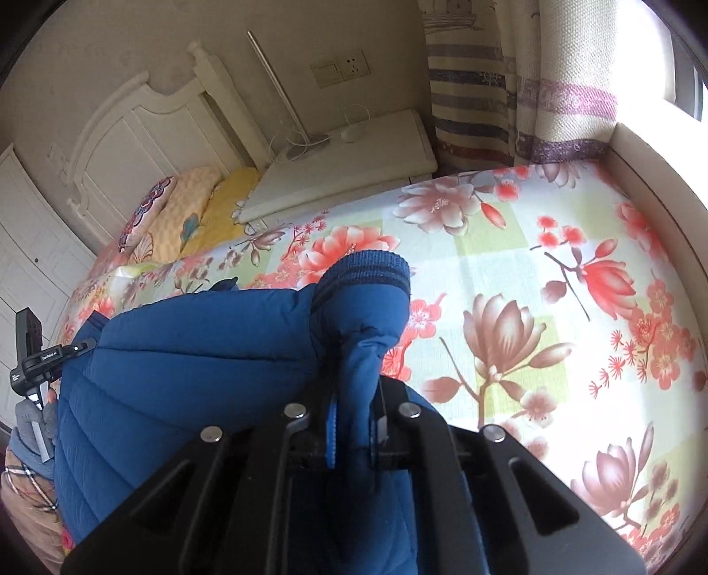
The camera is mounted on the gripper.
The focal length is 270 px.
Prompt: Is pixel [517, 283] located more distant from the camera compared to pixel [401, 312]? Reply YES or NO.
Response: YES

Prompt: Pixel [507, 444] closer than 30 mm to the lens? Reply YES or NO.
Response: NO

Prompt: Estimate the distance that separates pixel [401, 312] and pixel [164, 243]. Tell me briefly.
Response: Looks like 878 mm.

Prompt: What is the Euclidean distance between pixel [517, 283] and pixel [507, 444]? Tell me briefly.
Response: Estimated: 127 mm.

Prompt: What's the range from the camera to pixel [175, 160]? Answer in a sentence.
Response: It's 874 mm away.

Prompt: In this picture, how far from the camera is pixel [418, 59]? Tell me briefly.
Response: 589 mm.

